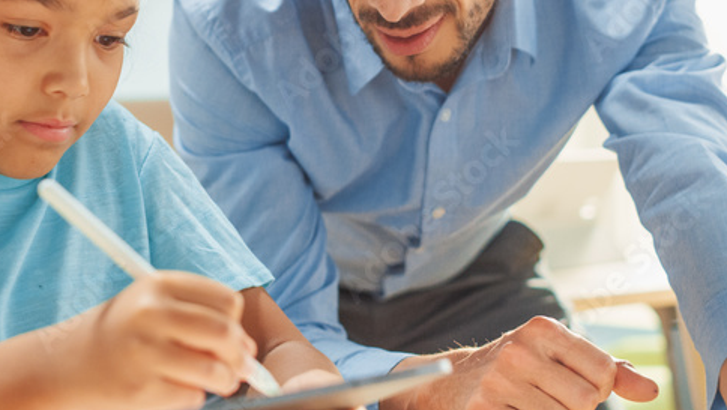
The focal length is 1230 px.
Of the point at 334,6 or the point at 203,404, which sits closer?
the point at 203,404

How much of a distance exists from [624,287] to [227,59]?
1.20 meters

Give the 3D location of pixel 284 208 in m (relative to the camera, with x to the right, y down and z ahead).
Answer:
(-0.09, 0.00, 1.41)

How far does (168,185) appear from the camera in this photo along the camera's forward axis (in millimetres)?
1100

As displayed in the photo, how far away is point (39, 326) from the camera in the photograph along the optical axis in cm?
99

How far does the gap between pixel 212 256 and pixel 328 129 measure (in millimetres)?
410

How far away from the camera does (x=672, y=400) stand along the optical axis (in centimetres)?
260

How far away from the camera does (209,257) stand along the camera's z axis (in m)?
1.06

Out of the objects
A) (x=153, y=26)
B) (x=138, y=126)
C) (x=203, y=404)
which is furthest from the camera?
(x=153, y=26)

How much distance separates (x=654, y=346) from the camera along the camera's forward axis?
3388 millimetres

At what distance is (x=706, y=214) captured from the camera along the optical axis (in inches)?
45.5

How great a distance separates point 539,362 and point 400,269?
0.72 meters

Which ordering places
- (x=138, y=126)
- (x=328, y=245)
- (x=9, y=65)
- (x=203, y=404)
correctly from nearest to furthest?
1. (x=203, y=404)
2. (x=9, y=65)
3. (x=138, y=126)
4. (x=328, y=245)

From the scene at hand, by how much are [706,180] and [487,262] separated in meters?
0.55

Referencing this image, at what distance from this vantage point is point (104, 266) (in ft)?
3.46

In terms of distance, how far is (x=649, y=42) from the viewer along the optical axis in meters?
1.42

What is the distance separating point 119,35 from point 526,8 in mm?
595

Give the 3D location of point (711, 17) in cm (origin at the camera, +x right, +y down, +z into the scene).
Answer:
(94, -51, 343)

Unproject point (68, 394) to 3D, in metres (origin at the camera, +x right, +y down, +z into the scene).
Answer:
(-0.16, 0.10, 0.66)

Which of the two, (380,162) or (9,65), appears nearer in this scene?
(9,65)

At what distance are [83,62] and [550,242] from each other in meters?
1.78

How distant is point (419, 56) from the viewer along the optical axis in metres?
1.38

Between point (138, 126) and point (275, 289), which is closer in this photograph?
point (138, 126)
